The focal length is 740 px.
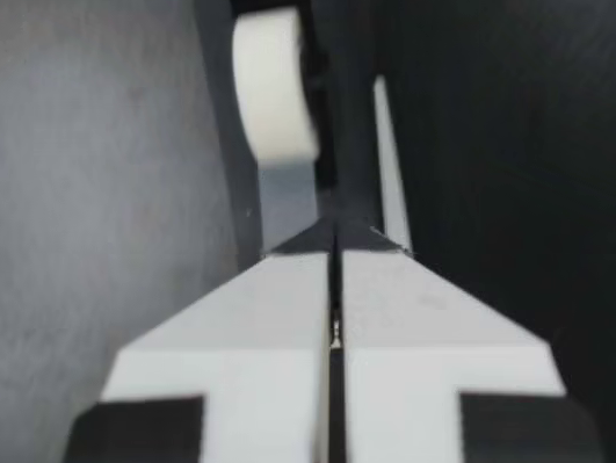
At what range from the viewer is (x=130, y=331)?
311 mm

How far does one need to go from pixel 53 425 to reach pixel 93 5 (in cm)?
18.0

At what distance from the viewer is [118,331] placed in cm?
31.2

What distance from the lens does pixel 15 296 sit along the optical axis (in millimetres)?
319

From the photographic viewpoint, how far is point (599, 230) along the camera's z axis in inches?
11.10

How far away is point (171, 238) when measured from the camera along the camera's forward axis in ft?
1.019

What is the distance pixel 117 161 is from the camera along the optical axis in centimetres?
31.7

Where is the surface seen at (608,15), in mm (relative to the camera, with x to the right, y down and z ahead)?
(117, -84, 287)

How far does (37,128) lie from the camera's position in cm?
32.3

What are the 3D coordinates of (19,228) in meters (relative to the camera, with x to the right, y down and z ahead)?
(-0.124, -0.001, 0.322)

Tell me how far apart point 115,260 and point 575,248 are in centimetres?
18.7

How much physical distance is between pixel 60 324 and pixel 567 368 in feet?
0.683

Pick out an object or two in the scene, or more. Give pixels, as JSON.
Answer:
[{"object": "roll", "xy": [273, 84]}]

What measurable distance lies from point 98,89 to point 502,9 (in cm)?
17.2

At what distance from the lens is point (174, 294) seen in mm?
309
